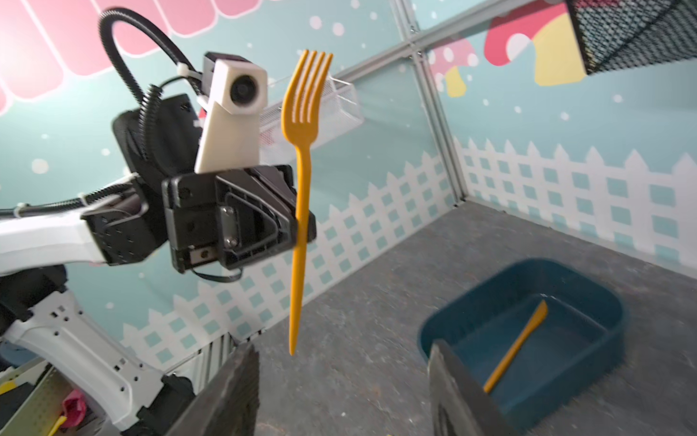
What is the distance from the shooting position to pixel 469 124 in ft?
2.577

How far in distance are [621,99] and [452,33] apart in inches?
12.77

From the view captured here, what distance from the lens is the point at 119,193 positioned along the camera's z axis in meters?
0.326

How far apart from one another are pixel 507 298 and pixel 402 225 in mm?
423

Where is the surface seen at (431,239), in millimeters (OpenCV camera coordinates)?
(202, 44, 797)

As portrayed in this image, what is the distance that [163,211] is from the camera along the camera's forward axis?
312 millimetres

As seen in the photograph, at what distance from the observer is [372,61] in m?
0.755

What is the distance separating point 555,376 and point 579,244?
0.314 m

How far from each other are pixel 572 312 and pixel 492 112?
40.7 cm

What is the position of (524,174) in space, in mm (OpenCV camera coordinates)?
(388, -92, 707)

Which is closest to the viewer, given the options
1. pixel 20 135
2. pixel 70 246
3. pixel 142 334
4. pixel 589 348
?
pixel 70 246

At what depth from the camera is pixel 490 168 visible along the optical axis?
798 mm

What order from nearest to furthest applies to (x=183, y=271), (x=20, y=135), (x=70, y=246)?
(x=183, y=271)
(x=70, y=246)
(x=20, y=135)

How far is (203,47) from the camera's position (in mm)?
661

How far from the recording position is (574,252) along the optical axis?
0.579 meters

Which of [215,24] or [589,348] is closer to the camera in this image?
[589,348]

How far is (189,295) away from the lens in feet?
2.570

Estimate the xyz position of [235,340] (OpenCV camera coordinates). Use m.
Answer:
(-0.288, 0.287, 0.846)

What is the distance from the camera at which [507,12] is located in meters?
0.541

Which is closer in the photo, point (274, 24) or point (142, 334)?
point (274, 24)

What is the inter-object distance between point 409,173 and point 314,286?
0.391 m

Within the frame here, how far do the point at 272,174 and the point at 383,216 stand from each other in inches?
26.83

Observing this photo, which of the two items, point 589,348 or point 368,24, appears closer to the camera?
point 589,348
